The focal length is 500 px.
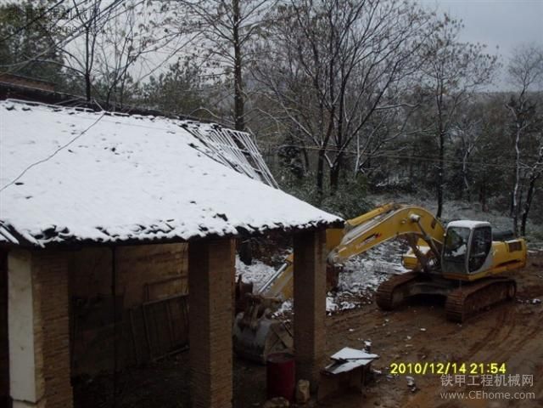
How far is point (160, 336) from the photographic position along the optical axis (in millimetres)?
10648

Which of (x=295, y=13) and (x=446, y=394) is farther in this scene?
(x=295, y=13)

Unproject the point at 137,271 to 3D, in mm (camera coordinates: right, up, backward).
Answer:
(-2751, -1380, -10289)

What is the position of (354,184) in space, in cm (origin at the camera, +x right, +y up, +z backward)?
(364, 88, -2212)

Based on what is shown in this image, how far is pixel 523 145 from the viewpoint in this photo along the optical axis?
35.2 meters

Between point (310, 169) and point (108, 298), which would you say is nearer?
point (108, 298)

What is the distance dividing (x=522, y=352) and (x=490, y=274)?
3.80 m

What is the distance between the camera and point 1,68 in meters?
20.2

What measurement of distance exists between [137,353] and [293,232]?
4601 mm

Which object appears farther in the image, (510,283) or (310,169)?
(310,169)

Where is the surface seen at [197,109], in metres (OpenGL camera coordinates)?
(-3.10, 3.95, -20.98)

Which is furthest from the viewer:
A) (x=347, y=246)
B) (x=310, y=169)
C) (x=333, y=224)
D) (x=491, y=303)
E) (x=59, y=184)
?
(x=310, y=169)

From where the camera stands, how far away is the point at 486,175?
1513 inches

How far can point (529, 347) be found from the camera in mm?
11492

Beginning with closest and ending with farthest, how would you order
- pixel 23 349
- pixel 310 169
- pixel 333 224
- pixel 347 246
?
1. pixel 23 349
2. pixel 333 224
3. pixel 347 246
4. pixel 310 169

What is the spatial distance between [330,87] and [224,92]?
4392 millimetres

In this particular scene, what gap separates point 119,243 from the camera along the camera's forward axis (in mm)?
5641

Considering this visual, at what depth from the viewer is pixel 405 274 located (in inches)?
594

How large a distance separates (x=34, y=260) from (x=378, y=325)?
983cm

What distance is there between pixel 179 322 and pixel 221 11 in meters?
12.6

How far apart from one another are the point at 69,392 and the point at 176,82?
59.8ft

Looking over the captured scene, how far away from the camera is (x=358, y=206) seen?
21.3 m

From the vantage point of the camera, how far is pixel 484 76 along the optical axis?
101 ft
